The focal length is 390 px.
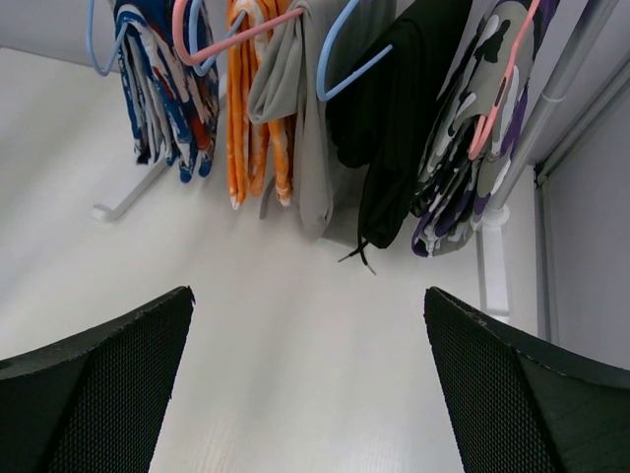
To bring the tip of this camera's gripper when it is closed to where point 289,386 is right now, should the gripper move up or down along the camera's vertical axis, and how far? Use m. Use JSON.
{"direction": "down", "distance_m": 0.167}

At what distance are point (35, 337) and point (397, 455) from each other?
49.0cm

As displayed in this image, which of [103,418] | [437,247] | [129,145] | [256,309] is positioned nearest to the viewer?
[103,418]

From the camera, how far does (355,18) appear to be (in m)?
0.35

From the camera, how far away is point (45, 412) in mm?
68

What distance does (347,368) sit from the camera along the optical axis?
50.7 centimetres

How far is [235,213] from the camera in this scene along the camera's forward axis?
61.9 centimetres

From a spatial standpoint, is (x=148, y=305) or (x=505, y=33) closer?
(x=148, y=305)

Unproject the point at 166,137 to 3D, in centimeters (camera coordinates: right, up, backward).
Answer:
(-18.1, 12.5, -47.0)

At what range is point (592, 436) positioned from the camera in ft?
0.20

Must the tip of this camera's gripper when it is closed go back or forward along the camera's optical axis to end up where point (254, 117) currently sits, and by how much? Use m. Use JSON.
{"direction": "forward", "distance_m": 0.188}

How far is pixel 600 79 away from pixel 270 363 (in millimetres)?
637

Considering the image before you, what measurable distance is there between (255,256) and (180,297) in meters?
0.45

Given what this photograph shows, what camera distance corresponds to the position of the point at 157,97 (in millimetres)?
416

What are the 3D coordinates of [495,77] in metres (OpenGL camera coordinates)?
(0.133, 0.120, -0.282)

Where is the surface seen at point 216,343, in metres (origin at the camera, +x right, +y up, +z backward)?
(-0.132, -0.138, -0.515)

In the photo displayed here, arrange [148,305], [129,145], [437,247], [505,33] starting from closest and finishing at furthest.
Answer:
[148,305] → [505,33] → [437,247] → [129,145]

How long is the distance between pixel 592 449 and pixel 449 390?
6.2 centimetres

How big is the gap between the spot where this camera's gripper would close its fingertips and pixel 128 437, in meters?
0.07

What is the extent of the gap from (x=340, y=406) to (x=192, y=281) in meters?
0.27

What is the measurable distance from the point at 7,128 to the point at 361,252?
67.3cm

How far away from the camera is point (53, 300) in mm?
535

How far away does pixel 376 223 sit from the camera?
454 mm

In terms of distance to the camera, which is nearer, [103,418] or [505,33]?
[103,418]

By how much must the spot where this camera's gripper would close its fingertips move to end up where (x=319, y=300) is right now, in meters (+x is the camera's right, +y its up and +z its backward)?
(0.010, -0.066, -0.403)

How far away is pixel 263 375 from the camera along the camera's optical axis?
0.50 meters

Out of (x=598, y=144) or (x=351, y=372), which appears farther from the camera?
(x=598, y=144)
